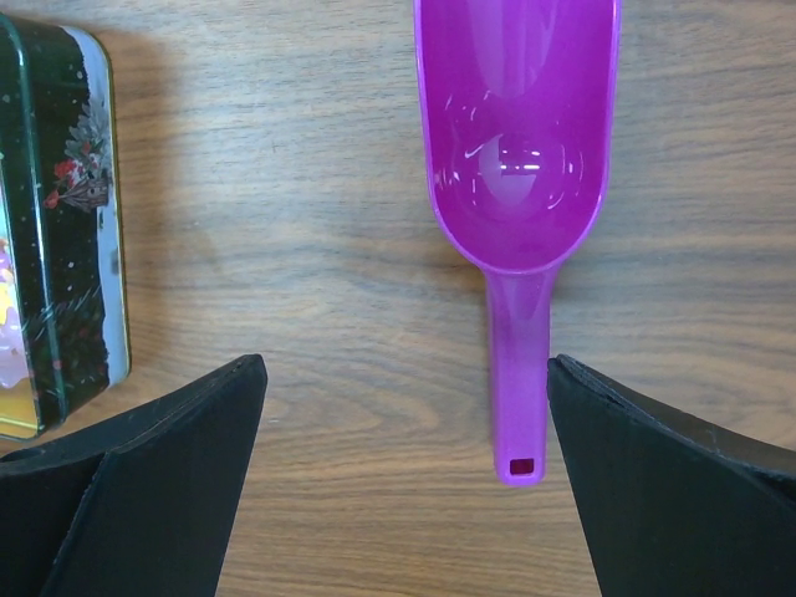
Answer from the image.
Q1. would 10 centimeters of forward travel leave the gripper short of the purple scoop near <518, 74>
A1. No.

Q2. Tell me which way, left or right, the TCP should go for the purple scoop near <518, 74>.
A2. Right.

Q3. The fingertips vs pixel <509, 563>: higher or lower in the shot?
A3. Higher.

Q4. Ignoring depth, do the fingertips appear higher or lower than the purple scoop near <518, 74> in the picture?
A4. Lower.

